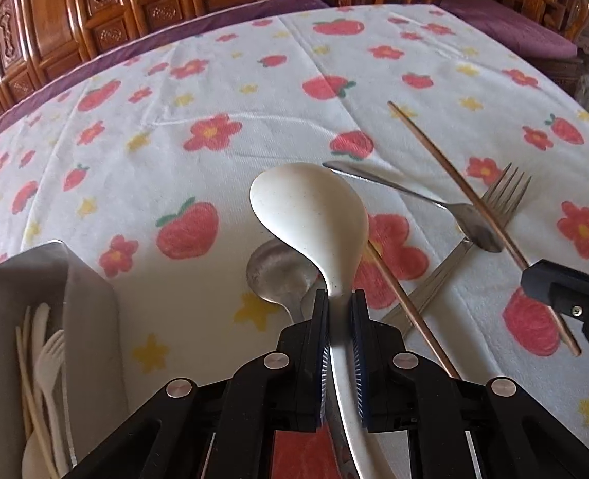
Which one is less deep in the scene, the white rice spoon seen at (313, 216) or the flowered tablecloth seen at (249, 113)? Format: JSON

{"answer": "white rice spoon"}

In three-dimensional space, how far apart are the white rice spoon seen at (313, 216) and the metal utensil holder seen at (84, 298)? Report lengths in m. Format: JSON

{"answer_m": 0.140}

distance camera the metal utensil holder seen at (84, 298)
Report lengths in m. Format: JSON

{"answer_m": 0.150}

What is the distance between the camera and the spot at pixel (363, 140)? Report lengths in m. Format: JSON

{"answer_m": 0.245}

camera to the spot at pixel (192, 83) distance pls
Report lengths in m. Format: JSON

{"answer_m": 0.340}

